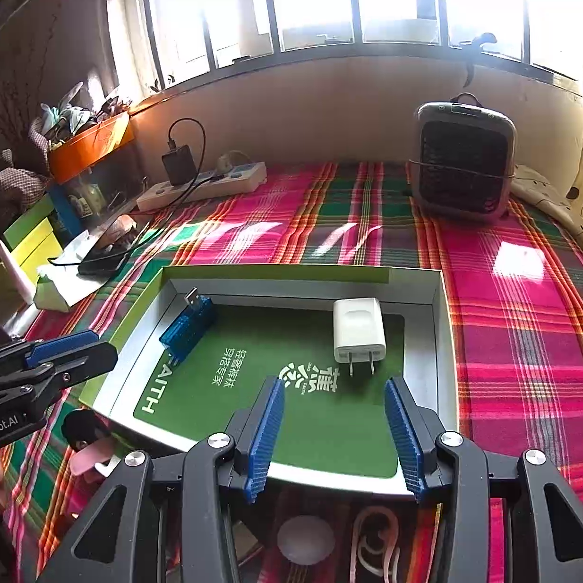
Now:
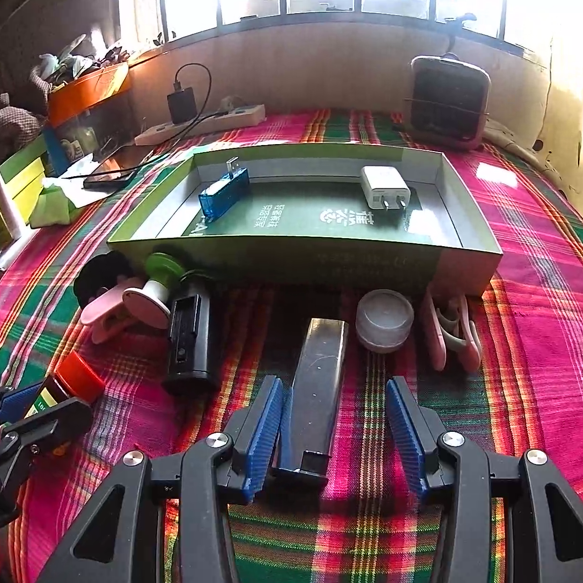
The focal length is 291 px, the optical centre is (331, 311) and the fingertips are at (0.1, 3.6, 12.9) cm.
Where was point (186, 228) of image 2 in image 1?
[152, 372]
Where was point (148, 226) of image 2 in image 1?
[110, 382]
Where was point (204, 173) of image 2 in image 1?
[179, 285]
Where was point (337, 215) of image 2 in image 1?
[297, 375]
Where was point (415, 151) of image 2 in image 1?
[406, 268]
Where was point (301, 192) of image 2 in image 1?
[267, 330]
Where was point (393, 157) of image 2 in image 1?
[378, 279]
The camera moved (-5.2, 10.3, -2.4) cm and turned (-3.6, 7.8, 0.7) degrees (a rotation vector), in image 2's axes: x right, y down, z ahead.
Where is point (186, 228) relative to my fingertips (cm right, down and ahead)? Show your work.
Same point in image 1: (152, 372)
Lens distortion: too large to triangulate
Depth: about 20.6 cm
Right of the camera: about -11.6 cm
Down from the camera: about -6.6 cm
Offset = (right, down, depth) - fingertips = (-11.6, -6.6, 20.6) - (0.1, 3.6, 12.9) = (-11.7, -10.2, 7.7) cm
Between the fingers? no
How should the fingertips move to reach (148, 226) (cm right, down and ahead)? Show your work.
Same point in image 1: (110, 382)
Lens distortion: too large to triangulate
Depth: about 18.7 cm
Right of the camera: about -14.3 cm
Down from the camera: about -6.6 cm
Offset = (right, down, depth) - fingertips = (-14.3, -6.6, 18.7) - (0.1, 3.6, 12.9) = (-14.4, -10.2, 5.8) cm
Between the fingers? no
